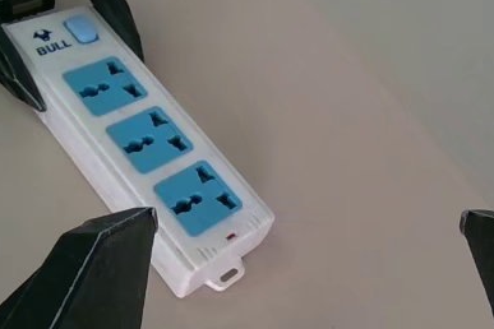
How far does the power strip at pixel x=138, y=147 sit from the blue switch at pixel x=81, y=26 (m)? The blue switch at pixel x=81, y=26 and the power strip at pixel x=138, y=147 sit about 0.082 m from each other.
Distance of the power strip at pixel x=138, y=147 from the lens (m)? Looking through the camera, the power strip at pixel x=138, y=147 is about 0.254 m away.
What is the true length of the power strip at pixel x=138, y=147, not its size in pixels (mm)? Lengthwise, the power strip at pixel x=138, y=147 comes in at around 179 mm.
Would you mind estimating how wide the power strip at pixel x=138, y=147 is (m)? The true width of the power strip at pixel x=138, y=147 is 0.061 m.
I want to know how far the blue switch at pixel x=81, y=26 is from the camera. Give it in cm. The blue switch at pixel x=81, y=26 lies at roughly 27.8 cm from the camera.
